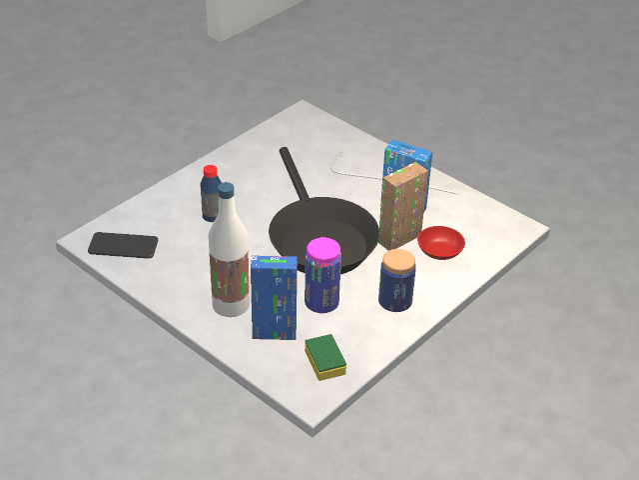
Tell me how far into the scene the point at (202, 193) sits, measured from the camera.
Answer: 2.35 meters
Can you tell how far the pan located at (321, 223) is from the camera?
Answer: 2.38 meters
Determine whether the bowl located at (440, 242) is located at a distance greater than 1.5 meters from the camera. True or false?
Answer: true
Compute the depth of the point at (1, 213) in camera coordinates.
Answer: 3.37 meters
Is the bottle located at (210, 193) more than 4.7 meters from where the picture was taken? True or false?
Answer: false
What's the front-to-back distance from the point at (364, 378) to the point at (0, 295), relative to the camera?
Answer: 1.05 meters
